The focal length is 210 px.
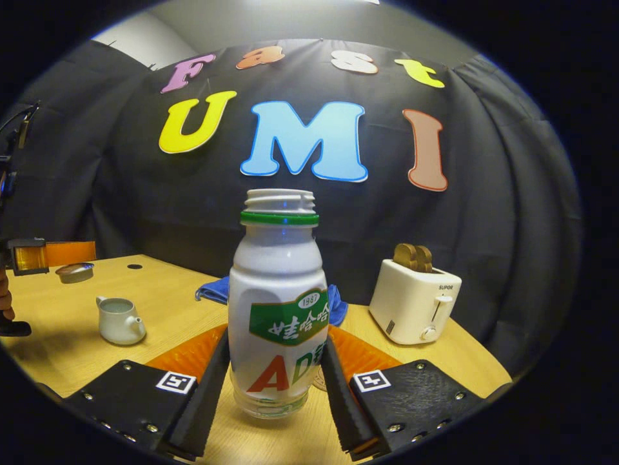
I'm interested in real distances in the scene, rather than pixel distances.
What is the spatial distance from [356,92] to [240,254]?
2.325 feet

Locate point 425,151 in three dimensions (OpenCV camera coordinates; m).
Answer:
(0.361, -0.270, 0.501)

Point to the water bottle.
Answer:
(278,310)

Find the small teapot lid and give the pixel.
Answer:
(73, 272)

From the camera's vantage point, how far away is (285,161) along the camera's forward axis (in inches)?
20.76

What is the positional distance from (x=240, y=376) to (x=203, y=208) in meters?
0.58

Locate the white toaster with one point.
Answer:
[413,301]

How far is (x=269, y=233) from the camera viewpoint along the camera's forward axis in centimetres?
8.7

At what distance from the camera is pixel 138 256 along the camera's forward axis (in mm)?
610

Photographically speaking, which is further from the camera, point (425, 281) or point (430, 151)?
point (430, 151)

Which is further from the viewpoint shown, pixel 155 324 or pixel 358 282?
pixel 358 282

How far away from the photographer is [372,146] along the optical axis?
512mm

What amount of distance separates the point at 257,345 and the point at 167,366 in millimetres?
48

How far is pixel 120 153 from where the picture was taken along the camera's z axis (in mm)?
529

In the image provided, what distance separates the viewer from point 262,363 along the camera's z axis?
0.08 m

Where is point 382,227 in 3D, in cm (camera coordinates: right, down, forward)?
(19.5, -1.7, 52.5)

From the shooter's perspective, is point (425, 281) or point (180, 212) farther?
point (180, 212)

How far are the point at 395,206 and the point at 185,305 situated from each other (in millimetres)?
589

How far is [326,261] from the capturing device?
1.781 ft

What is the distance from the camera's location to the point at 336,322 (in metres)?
0.40
